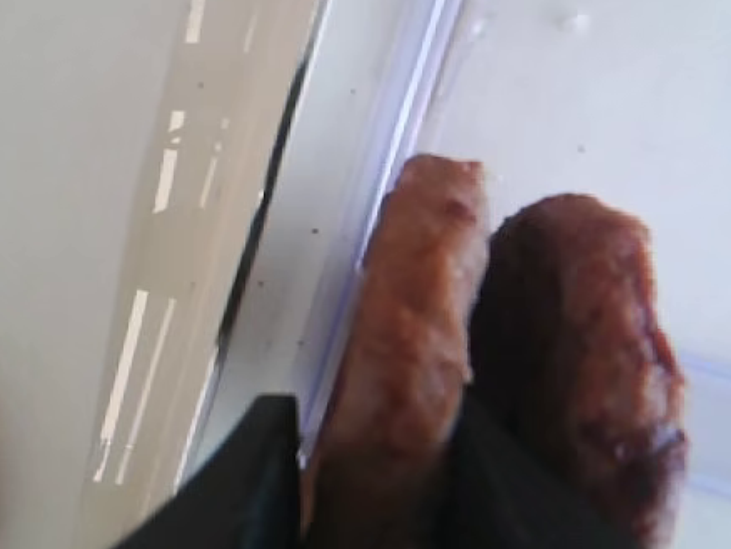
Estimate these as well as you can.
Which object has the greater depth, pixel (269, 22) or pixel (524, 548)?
pixel (269, 22)
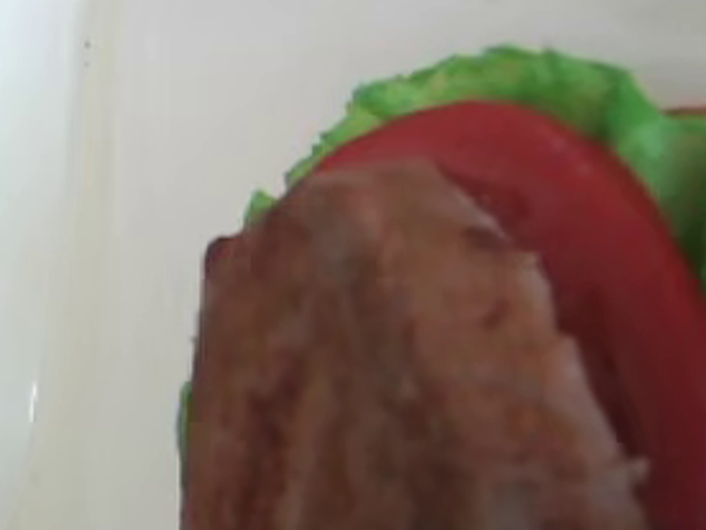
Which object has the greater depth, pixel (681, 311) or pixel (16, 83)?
pixel (16, 83)
